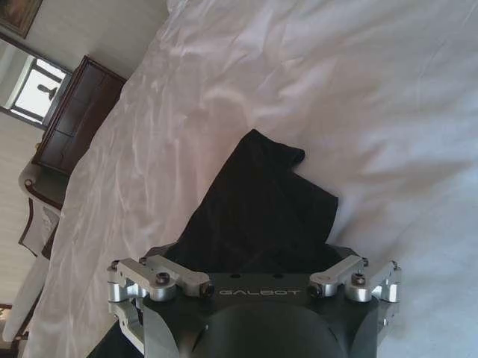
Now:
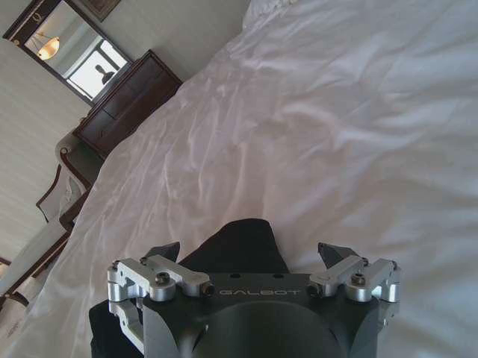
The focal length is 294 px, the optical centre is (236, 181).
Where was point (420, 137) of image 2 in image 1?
[314, 101]
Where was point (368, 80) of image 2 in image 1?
[269, 49]
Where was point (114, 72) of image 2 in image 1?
[57, 88]
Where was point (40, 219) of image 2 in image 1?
[28, 255]
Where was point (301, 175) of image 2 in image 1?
[224, 162]
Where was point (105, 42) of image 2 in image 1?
[38, 58]
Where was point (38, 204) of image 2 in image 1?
[21, 242]
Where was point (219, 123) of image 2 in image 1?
[155, 122]
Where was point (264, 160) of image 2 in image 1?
[194, 154]
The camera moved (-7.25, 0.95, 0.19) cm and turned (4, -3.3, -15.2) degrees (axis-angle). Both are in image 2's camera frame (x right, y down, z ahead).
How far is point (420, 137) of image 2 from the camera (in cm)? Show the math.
Same point in image 1: (314, 101)
Lens distortion: small
With the camera's turn undone = (314, 101) rotated by (-4, 3.3, 15.2) degrees = (347, 147)
Disparity in x = 347 - 420 = -73 px
Pixels from centre = 347 - 236 = 111 px
Depth = (focal length * move right - pixels from centre * move ahead) / disparity = (294 * (-7.25) - 111 * 0.19) / (-73) = (-2131.5 - 21.09) / (-73) = -2152.59 / (-73) = 29.5 cm
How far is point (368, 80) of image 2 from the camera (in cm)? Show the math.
Same point in image 1: (269, 49)
Lens distortion: small
With the camera's turn undone = (269, 49) rotated by (-4, 3.3, 15.2) degrees = (315, 87)
Disparity in x = 315 - 368 = -53 px
Pixels from centre = 315 - 236 = 79 px
Depth = (focal length * move right - pixels from centre * move ahead) / disparity = (294 * (-7.25) - 79 * 0.19) / (-53) = (-2131.5 - 15.01) / (-53) = -2146.51 / (-53) = 40.5 cm
